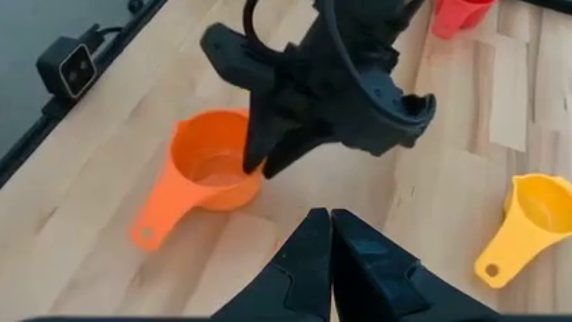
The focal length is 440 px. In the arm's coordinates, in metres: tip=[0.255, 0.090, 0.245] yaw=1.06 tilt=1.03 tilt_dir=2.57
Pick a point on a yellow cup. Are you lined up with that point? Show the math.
Yellow cup: at (543, 205)
Going straight down, the gripper lands: below the image
Offset right in the image: about 0.261 m
Offset up in the image: about 0.167 m
Image right, in the arm's axes = (cos(yaw), sin(yaw)) = (cos(1.06), sin(1.06)) = (0.489, 0.872)
Image up, in the arm's axes = (-sin(yaw), cos(yaw)) = (-0.872, 0.489)
Move = offset right * image right + offset up * image up = 0.261 * (0.489, 0.872) + 0.167 * (-0.872, 0.489) = (-0.018, 0.309) m
New position = tip + move = (0.255, 0.090) + (-0.018, 0.309) = (0.237, 0.399) m
Length of the move = sqrt((-0.018)^2 + 0.309^2) = 0.310 m
Lined up (within 0.02 m)? 0.310 >= 0.02, so no
